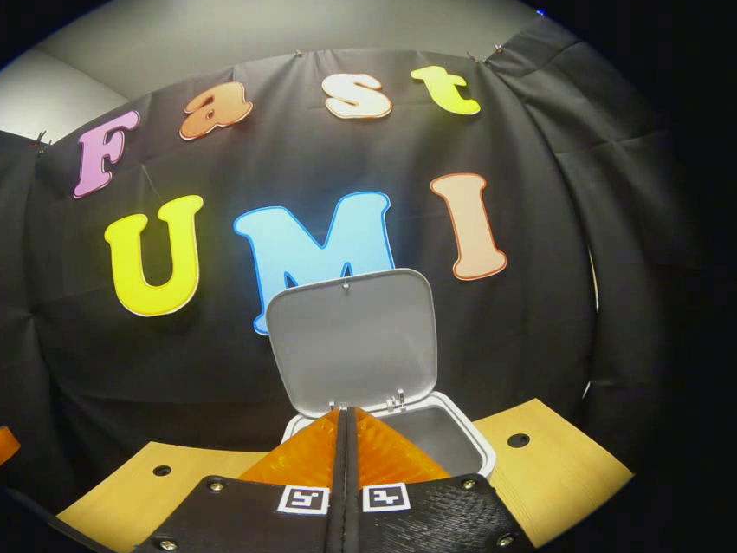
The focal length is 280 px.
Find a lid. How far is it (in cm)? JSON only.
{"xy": [351, 324], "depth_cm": 27.9}
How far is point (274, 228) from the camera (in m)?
0.558
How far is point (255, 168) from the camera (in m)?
0.558
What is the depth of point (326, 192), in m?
0.571
